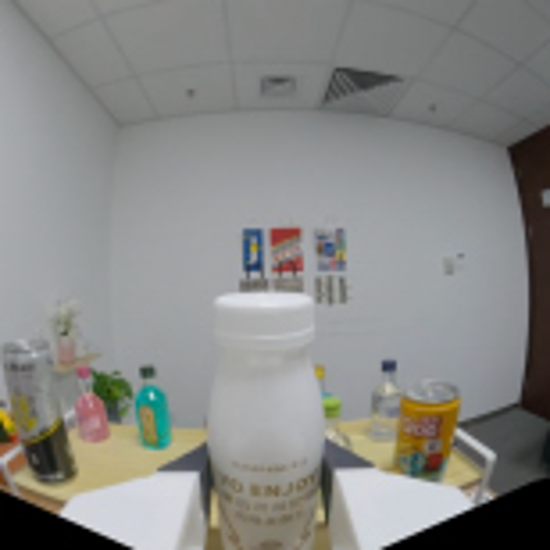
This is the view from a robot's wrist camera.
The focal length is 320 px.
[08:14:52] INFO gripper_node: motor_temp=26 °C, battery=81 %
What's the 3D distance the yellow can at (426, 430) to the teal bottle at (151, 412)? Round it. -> 0.3 m
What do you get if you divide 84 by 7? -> 12
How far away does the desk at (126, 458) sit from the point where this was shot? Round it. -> 0.3 m
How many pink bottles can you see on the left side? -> There is one pink bottle.
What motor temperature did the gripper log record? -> The log recorded a motor temperature of 26 °C.
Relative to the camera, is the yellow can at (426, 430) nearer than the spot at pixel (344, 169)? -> yes
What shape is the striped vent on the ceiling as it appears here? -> It looks roughly triangular.
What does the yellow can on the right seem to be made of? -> Metal
